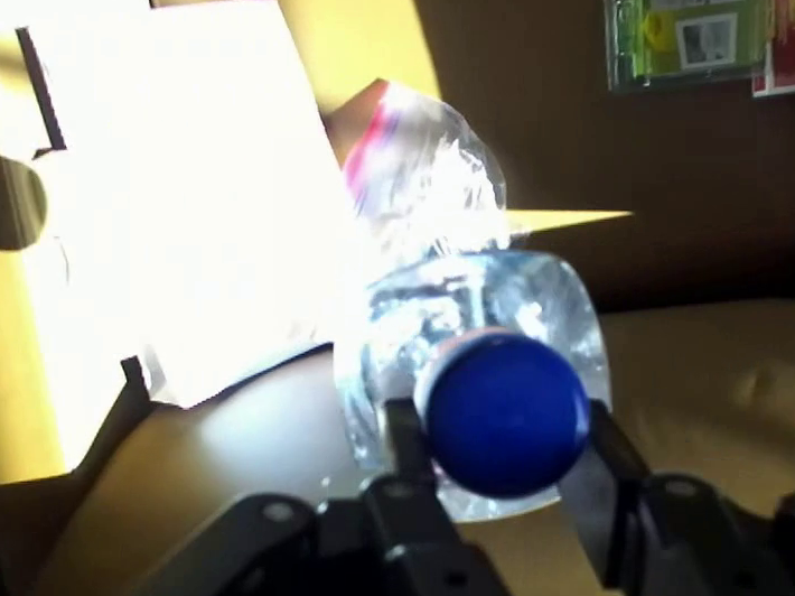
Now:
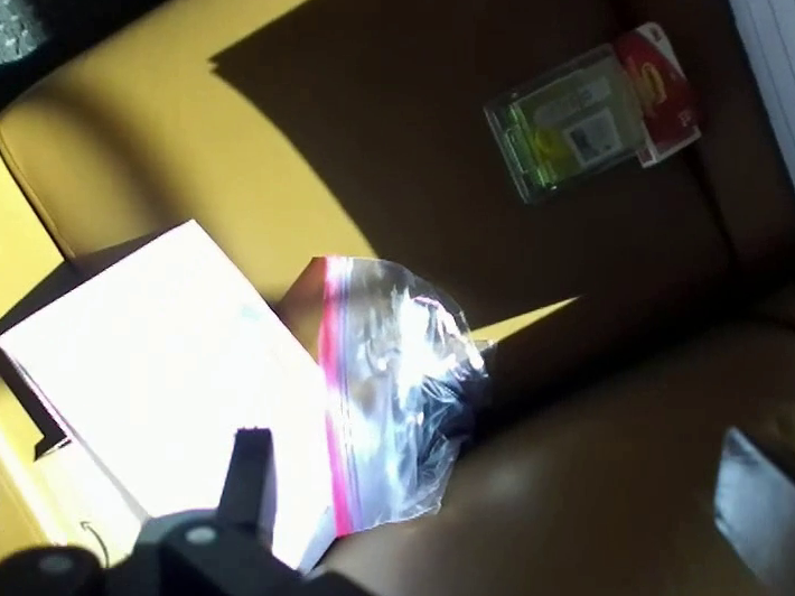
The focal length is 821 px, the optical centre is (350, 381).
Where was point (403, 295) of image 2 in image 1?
[451, 145]
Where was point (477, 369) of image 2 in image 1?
[500, 249]
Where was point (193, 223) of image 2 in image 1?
[273, 1]
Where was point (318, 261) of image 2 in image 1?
[381, 83]
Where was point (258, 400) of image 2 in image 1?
[270, 196]
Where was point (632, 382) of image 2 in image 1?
[649, 315]
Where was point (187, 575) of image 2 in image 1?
on the gripper
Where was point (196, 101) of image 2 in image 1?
out of view
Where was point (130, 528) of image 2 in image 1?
[99, 260]
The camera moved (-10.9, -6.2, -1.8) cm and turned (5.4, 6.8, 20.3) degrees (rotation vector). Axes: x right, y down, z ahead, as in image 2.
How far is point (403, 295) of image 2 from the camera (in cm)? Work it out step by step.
In image 1: (451, 145)
Lens distortion: small
Without the rotation = (451, 145) rotated by (-5.4, -6.8, -20.3) degrees = (281, 223)
Disparity in x = 281 − 403 = -122 px
Pixels from centre = 281 − 350 = -69 px
Depth = (focal length × move right − pixels from centre × move ahead) ÷ disparity = (821 × (-10.9) − (-69) × (-1.8)) ÷ (-122) = (-8948.9 − 124.2) ÷ (-122) = -9073.1 ÷ (-122) = 74.4 cm
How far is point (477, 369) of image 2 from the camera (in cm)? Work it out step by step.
In image 1: (500, 249)
Lens distortion: small
Without the rotation = (500, 249) rotated by (-5.4, -6.8, -20.3) degrees = (362, 301)
Disparity in x = 362 − 477 = -115 px
Pixels from centre = 362 − 350 = 12 px
Depth = (focal length × move right − pixels from centre × move ahead) ÷ disparity = (821 × (-10.9) − 12 × (-1.8)) ÷ (-115) = (-8948.9 − (-21.6)) ÷ (-115) = -8927.3 ÷ (-115) = 77.6 cm
